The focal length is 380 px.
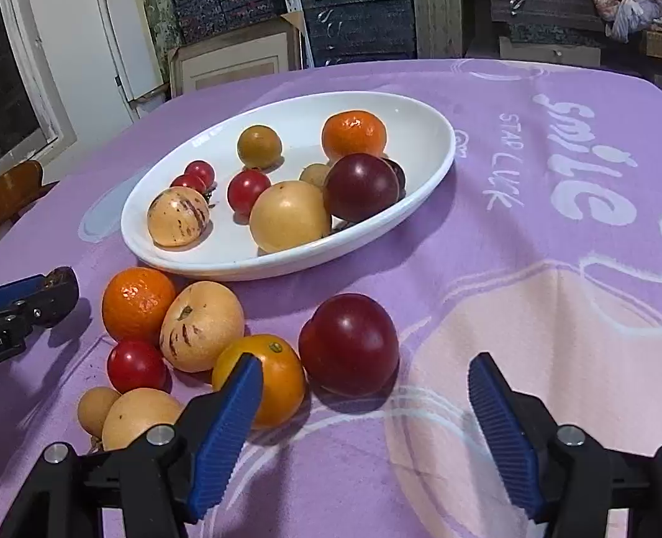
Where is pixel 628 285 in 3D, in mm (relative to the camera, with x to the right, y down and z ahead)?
(161, 10, 162)

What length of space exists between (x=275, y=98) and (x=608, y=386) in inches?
20.97

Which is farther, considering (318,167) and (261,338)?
(318,167)

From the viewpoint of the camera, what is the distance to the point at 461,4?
0.99 m

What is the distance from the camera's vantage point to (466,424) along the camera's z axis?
5.32 inches

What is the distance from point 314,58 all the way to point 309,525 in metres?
1.48

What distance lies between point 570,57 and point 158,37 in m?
1.64

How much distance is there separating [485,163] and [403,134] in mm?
71

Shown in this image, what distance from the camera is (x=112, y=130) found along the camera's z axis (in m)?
1.31

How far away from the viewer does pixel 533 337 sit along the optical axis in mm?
157

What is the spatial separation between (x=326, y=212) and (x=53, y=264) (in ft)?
1.00

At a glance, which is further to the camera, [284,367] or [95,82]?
[95,82]

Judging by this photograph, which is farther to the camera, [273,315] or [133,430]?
[273,315]

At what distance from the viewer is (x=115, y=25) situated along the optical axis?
1.13m

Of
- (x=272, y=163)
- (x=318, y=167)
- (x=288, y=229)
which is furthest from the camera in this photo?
(x=272, y=163)

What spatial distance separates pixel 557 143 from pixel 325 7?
1.22 m

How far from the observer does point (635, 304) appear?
15.2 centimetres

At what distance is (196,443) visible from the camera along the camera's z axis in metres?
0.07

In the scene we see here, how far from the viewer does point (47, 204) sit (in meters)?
0.47

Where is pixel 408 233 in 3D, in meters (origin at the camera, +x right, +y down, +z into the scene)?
(0.047, -0.021, 0.227)

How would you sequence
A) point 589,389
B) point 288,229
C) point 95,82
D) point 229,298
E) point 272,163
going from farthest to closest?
point 95,82 > point 272,163 > point 288,229 > point 229,298 > point 589,389

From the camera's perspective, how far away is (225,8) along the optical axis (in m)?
1.28

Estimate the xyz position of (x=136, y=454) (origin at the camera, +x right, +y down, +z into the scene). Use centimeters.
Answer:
(-4.1, 3.8, 6.5)
